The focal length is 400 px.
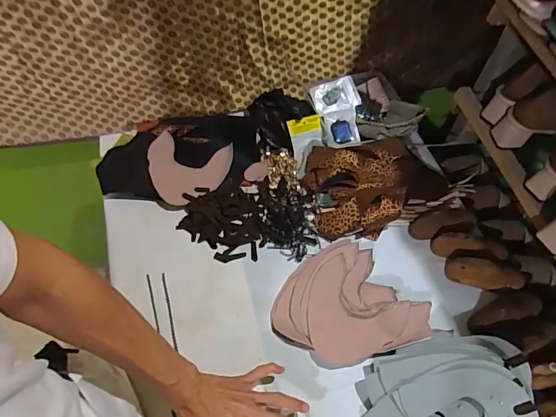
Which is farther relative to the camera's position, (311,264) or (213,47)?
(213,47)

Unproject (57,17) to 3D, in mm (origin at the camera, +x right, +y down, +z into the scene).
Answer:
(-409, -356, 751)

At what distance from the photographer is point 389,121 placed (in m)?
0.86

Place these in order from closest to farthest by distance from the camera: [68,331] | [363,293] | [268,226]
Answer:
[68,331] < [363,293] < [268,226]

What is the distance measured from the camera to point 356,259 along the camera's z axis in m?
0.71

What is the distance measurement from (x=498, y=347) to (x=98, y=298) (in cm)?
55.2

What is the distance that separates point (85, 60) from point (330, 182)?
57.3 cm

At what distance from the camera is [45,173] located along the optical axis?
1.06 meters

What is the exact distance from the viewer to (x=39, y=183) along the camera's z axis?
107.4 cm

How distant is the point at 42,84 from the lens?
86.7cm

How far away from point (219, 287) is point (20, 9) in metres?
0.61

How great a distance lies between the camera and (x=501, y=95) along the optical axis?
0.72 meters

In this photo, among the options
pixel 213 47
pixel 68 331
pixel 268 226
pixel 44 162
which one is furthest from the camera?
pixel 44 162

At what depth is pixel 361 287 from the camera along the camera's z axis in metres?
0.69

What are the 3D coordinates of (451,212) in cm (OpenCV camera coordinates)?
(33.0, 0.7, 74.3)

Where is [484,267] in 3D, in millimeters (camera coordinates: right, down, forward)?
(361, 102, 681)

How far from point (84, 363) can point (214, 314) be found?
8.42 inches

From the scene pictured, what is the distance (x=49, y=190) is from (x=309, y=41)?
790 mm

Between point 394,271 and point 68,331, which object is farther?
point 394,271

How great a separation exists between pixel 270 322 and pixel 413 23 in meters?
0.76

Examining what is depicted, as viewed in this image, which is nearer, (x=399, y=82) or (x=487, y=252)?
(x=487, y=252)

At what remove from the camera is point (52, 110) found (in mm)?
928

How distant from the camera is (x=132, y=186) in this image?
0.78 meters
